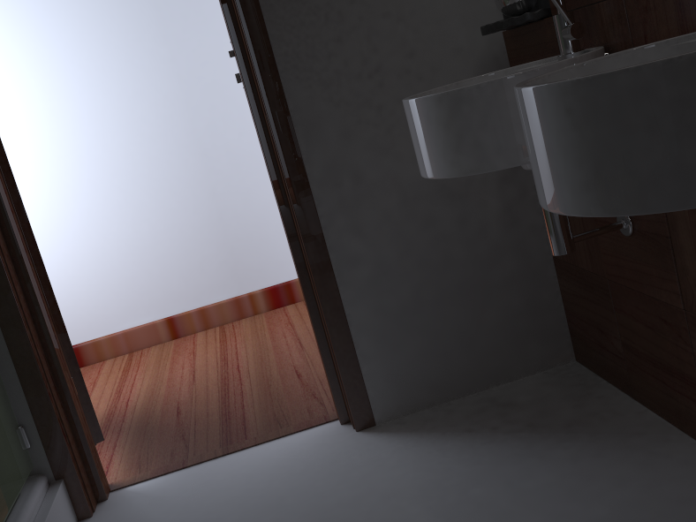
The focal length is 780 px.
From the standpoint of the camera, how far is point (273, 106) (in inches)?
79.2

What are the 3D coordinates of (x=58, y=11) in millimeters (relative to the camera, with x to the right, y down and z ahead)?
(-1257, -1086, 3336)

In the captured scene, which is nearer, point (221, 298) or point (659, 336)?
point (659, 336)

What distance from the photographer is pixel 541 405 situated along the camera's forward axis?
207 centimetres

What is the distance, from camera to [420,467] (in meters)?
1.92

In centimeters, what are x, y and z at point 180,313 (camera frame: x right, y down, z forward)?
(-78, 24, 366)

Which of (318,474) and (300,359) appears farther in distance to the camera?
(300,359)

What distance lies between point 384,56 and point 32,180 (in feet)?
6.78

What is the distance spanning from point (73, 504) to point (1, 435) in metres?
0.32

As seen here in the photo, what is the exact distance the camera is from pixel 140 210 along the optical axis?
3545mm

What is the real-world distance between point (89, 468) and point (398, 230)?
1.08 metres

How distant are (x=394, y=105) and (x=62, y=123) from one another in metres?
1.95

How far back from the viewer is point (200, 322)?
366 centimetres

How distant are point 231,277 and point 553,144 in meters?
2.83

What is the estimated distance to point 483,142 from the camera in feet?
4.81

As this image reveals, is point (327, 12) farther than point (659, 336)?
Yes

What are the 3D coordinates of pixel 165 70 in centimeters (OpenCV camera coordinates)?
(-82, -85, 345)

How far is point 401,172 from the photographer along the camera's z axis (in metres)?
2.10

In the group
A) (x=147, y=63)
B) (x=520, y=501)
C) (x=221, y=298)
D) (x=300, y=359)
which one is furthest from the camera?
(x=221, y=298)

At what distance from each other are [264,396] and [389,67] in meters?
1.20

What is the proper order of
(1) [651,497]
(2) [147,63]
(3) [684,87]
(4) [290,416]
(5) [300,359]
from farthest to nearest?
(2) [147,63], (5) [300,359], (4) [290,416], (1) [651,497], (3) [684,87]

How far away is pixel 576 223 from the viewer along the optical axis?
1.99 meters

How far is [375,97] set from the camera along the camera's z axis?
6.73ft
